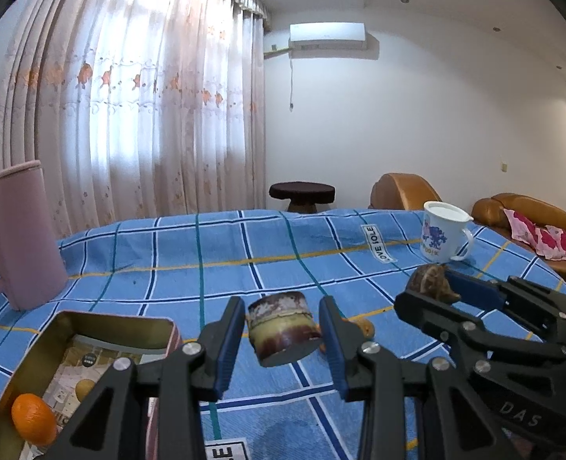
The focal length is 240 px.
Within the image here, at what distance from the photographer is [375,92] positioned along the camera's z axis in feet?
6.84

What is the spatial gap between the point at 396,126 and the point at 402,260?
230.3 cm

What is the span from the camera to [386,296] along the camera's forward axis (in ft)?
0.95

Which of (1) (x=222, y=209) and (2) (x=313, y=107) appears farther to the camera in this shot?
(2) (x=313, y=107)

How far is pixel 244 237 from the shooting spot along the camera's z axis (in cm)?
39.4

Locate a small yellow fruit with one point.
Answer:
(85, 389)

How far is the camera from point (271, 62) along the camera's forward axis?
2.23m

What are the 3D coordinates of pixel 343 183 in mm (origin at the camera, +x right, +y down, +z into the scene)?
(650, -497, 2484)

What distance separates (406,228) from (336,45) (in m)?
2.49

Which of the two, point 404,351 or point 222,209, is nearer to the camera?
point 404,351

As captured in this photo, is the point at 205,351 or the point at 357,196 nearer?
the point at 205,351

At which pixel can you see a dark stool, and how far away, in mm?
(301, 193), 2077 mm

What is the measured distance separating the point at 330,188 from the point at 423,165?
110.9cm

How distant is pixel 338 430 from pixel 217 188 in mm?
1806

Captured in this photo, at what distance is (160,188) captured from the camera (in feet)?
4.17

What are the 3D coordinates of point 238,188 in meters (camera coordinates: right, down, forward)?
(-0.403, -0.379, 2.122)

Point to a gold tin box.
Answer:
[53, 342]

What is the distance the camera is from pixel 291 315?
103 mm

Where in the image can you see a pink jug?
(18, 240)

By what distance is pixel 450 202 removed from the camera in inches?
86.44

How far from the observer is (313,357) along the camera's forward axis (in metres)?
0.20
